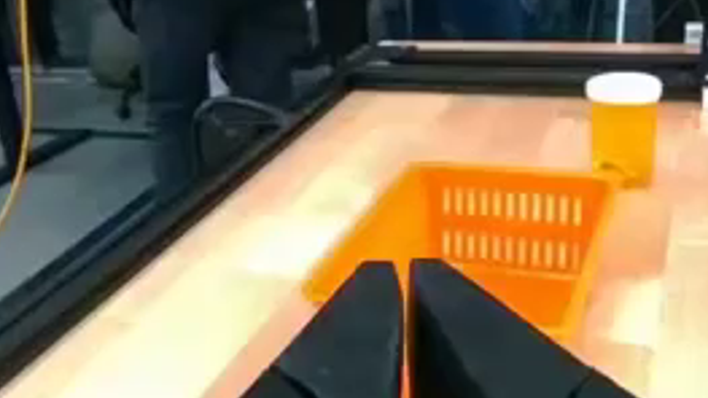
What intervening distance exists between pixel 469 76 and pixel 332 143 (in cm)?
16.4

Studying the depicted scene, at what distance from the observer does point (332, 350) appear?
79 mm

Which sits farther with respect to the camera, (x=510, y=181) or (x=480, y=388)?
(x=510, y=181)

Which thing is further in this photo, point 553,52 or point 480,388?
point 553,52

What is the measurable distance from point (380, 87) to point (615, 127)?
27.8 centimetres

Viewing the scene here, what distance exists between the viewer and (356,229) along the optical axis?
0.425 metres

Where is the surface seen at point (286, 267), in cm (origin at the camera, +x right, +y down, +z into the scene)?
(-4.0, 3.9, 51.0)

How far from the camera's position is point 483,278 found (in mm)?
478

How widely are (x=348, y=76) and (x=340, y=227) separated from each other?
289 millimetres

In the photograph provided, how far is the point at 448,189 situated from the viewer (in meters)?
0.488

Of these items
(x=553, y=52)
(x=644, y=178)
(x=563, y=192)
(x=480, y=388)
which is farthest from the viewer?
(x=553, y=52)

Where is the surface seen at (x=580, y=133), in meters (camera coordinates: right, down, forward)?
(0.170, -0.051, 0.672)

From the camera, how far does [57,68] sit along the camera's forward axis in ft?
12.841

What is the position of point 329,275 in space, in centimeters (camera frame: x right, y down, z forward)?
(-1.2, 3.4, 39.5)

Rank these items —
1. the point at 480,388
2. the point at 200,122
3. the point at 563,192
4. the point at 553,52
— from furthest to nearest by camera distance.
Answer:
the point at 553,52
the point at 200,122
the point at 563,192
the point at 480,388

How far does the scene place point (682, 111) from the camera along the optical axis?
690 mm

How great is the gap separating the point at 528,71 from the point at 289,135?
0.226 metres

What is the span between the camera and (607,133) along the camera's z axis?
0.575 m

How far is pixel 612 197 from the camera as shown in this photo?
1.428 feet

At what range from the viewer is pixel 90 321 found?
1.524 ft

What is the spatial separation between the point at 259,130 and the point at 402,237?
0.799 ft

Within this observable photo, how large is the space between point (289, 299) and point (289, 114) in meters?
0.260
